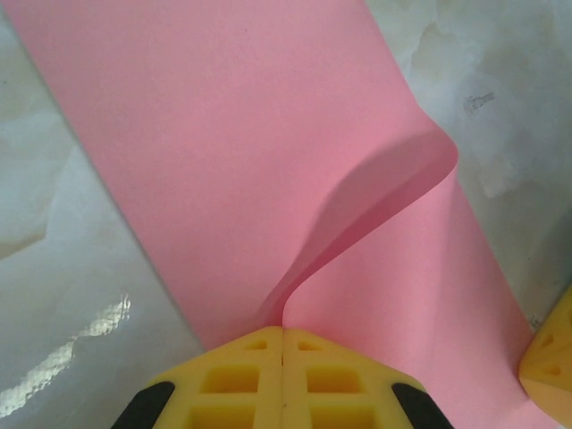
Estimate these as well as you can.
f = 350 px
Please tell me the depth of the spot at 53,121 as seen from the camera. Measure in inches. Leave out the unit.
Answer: 3.4
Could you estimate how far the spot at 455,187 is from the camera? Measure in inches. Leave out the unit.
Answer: 4.6
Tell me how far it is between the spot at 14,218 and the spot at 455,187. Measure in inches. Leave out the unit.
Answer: 5.0
